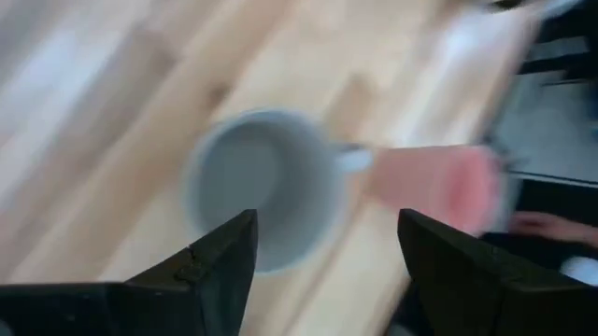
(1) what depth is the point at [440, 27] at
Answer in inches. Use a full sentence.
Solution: As far as I can tell, the point at [440, 27] is 14.9 in from the camera.
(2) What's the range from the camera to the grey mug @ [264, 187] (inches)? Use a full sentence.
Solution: Looking through the camera, the grey mug @ [264, 187] is about 10.5 in away.
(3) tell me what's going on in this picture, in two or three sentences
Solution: a blurry view from above shows a mug with a grey inside and a pale rim, next to a pinkish-red cup-like object, on a wooden surface. two black gripper fingers reach in from the bottom edge. the upper right is dark and cluttered, with nothing clear enough to name.
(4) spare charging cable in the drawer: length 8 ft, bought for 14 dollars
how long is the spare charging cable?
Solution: the spare charging cable is 8 ft long.
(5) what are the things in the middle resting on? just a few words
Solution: a wooden tabletop
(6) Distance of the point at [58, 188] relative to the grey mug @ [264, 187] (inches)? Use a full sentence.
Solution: Taking depth into account, the grey mug @ [264, 187] and the point at [58, 188] are 5.7 in apart.
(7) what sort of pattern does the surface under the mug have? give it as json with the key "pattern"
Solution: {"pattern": "strips in lighter and darker tones"}
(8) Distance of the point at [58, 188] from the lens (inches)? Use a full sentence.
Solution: The range from the camera to the point at [58, 188] is 7.7 in.
